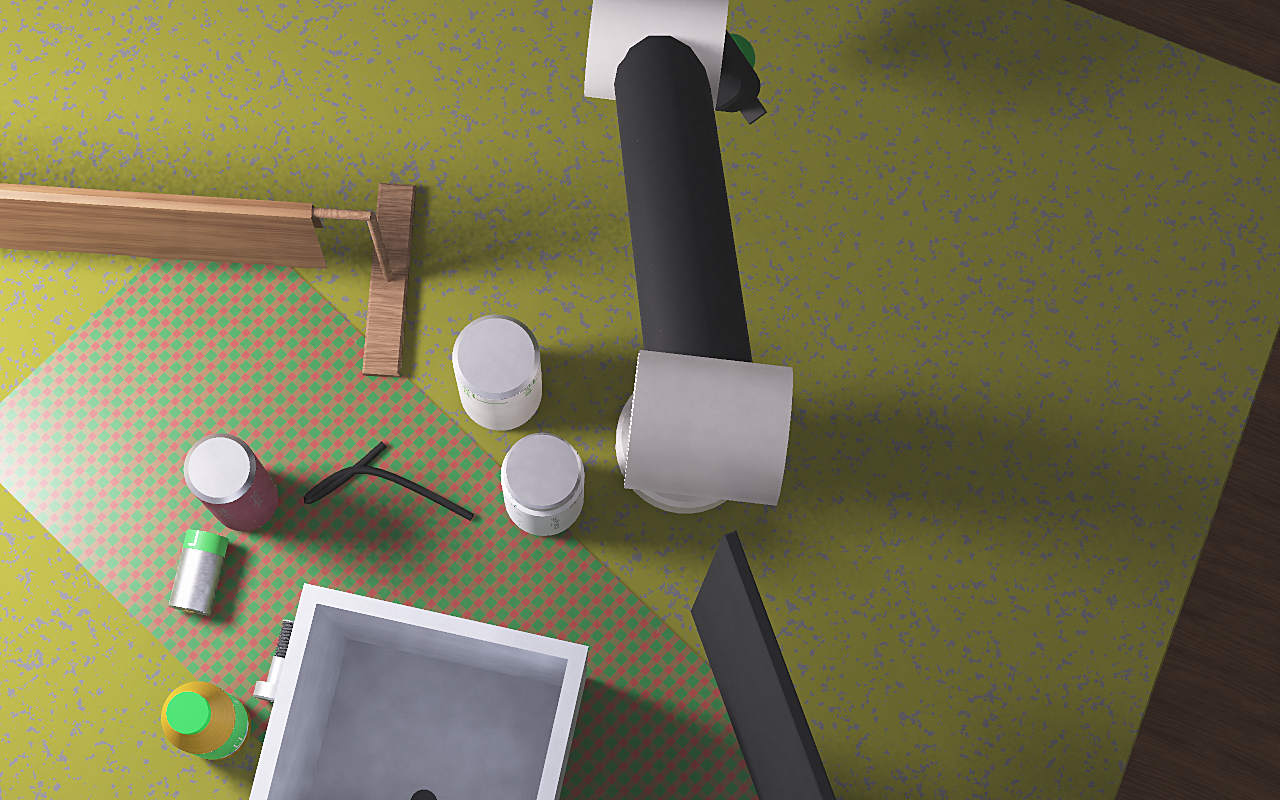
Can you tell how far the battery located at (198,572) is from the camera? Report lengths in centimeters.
170 cm
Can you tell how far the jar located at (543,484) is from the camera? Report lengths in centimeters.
164 cm
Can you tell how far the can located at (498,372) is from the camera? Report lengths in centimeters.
165 cm
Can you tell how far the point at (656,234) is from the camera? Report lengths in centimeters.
139 cm
